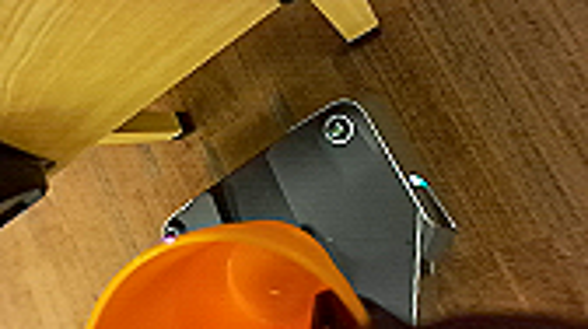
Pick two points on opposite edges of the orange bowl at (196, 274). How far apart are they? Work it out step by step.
True size ≈ 9.0 cm
Endpoints: (117, 274), (341, 274)
Size in the image = 341 − 117 = 224 px
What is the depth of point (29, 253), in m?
1.826
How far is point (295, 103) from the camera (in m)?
0.917
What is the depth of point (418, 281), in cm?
52.7
